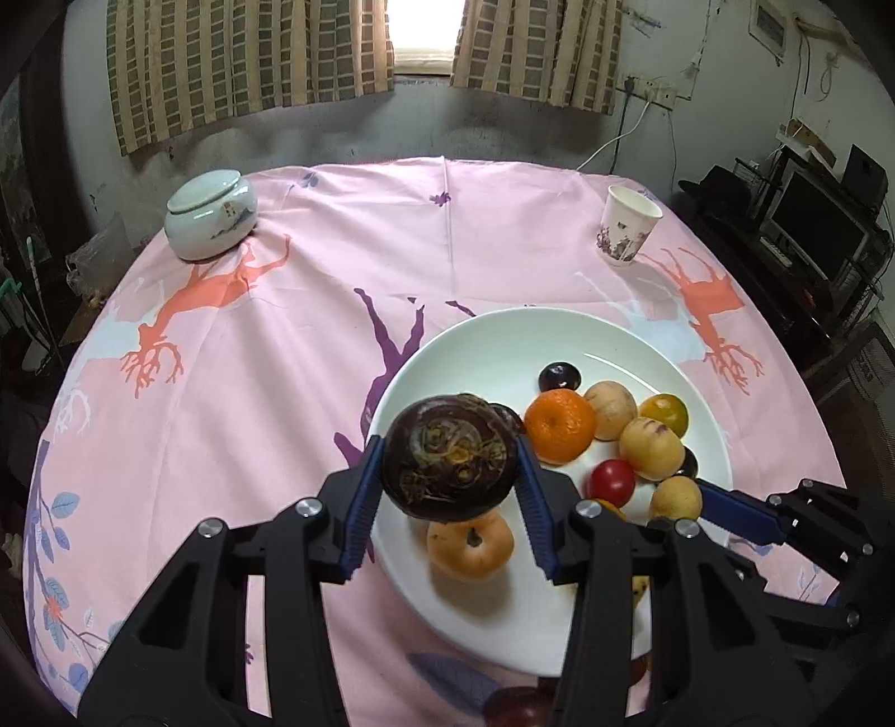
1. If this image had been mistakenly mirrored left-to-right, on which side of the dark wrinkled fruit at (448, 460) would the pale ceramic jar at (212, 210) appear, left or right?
right
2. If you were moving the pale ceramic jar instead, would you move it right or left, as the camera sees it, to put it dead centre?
right
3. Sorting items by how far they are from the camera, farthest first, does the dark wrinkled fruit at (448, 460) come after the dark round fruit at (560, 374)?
yes
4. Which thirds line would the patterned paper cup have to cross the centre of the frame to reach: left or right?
left
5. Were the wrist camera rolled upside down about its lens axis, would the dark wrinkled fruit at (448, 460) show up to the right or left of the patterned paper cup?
right
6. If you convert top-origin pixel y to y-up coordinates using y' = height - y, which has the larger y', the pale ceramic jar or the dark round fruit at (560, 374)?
the pale ceramic jar
